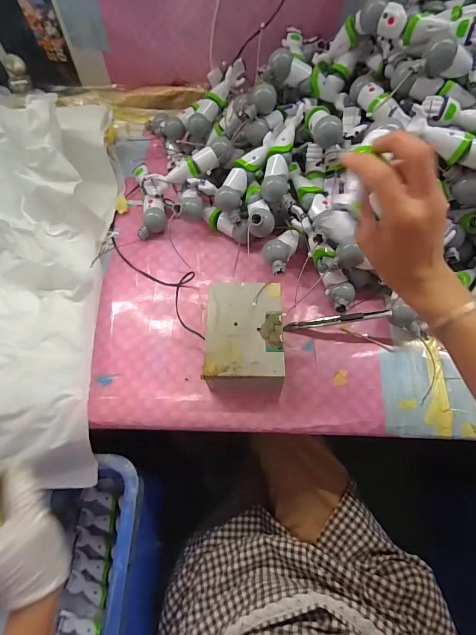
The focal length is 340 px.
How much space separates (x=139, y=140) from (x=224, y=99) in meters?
0.18

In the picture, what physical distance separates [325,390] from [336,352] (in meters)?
0.05

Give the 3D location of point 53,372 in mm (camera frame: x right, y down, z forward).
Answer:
(-234, 69, 431)

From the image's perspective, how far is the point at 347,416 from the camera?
1.336 feet

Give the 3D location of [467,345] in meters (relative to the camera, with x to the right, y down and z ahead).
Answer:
(0.204, 0.025, 0.303)

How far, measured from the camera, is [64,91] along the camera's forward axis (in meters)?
0.67

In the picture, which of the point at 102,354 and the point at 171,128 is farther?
the point at 171,128

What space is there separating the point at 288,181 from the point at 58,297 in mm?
364

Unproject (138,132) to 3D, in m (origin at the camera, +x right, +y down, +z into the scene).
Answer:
(-0.194, -0.359, 0.661)

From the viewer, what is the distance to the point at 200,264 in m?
0.51

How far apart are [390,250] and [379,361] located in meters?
0.19

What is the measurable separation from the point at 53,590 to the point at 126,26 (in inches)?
30.76

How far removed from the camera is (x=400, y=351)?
43.9 cm

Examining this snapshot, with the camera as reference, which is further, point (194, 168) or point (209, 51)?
point (209, 51)

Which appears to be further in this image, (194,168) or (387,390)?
(194,168)

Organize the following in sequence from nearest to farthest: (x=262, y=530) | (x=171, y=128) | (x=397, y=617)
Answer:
(x=397, y=617) < (x=262, y=530) < (x=171, y=128)

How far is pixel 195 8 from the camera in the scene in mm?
538

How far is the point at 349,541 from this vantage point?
453 millimetres

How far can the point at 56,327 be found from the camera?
18.21 inches

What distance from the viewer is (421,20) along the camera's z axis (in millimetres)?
400

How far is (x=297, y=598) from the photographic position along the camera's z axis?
0.38 metres

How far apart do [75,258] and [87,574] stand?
538mm

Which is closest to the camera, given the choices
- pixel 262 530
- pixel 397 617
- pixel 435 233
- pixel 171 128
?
pixel 435 233
